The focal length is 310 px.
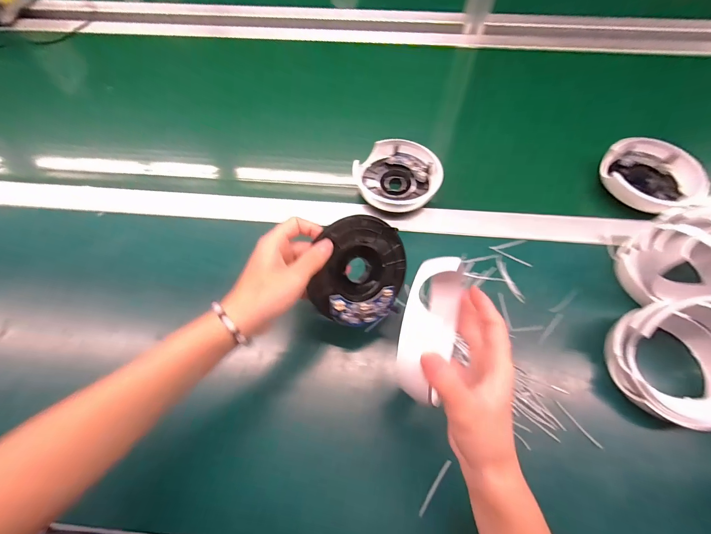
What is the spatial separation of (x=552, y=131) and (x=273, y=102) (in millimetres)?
755

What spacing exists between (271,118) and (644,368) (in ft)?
3.403

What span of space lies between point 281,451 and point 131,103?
1064 millimetres

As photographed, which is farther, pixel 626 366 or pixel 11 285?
pixel 11 285

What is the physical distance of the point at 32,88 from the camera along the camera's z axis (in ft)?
2.677

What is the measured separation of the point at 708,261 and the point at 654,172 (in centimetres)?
14.3

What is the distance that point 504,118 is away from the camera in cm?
65.2

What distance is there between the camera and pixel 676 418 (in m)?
0.297

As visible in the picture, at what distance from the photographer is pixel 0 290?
394mm

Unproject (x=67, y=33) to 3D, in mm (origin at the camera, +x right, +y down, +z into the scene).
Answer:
(-643, -521, 696)

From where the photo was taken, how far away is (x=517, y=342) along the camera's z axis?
359 millimetres

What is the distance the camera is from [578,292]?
1.260ft

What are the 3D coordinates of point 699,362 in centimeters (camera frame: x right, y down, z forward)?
(38.3, 10.7, 34.7)

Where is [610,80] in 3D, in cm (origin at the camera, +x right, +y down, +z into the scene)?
(44.9, -32.7, 54.8)

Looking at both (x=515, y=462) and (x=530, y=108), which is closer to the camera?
(x=515, y=462)

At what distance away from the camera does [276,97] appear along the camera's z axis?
0.938m

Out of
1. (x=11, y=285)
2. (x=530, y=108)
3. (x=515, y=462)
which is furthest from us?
(x=530, y=108)

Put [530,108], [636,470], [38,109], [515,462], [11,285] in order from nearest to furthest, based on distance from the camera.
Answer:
[515,462] → [636,470] → [11,285] → [530,108] → [38,109]

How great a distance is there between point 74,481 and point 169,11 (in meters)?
0.957

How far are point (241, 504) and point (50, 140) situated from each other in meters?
1.185

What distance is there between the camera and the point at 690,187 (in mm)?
421

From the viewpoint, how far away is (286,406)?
0.390 m

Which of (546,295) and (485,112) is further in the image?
(485,112)
